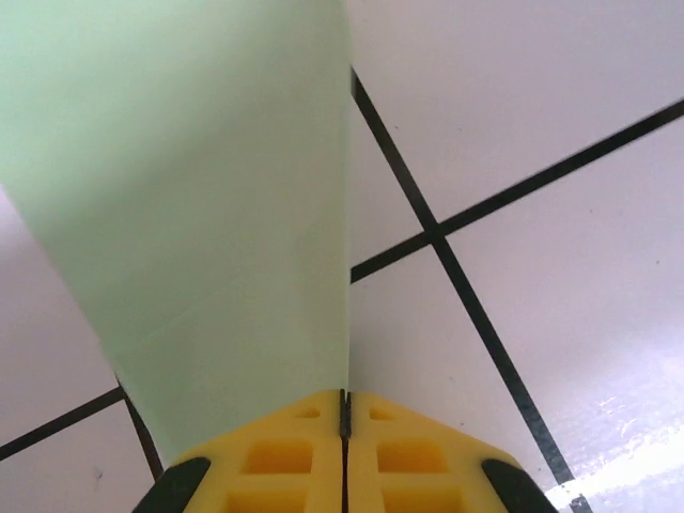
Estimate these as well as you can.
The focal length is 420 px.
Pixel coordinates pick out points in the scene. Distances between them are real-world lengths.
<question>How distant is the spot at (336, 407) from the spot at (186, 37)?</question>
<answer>11.8 cm.</answer>
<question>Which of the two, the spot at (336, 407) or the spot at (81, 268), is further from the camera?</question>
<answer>The spot at (81, 268).</answer>
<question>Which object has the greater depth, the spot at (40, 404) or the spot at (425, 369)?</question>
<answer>The spot at (40, 404).</answer>
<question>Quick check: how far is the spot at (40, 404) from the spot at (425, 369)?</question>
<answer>11.8 cm.</answer>
